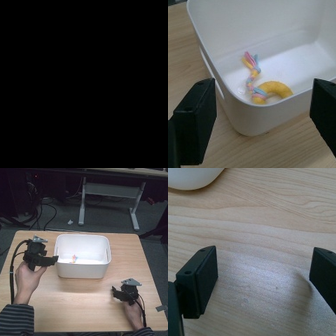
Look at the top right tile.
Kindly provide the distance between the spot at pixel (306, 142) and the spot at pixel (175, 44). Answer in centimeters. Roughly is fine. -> 30 centimeters
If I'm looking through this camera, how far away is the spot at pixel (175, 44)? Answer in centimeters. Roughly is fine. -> 37 centimeters
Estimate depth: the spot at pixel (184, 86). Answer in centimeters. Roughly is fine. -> 33 centimeters
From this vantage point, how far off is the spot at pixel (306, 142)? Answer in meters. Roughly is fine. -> 0.31 meters
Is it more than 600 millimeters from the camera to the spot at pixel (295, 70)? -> No
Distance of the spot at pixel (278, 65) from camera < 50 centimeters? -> Yes
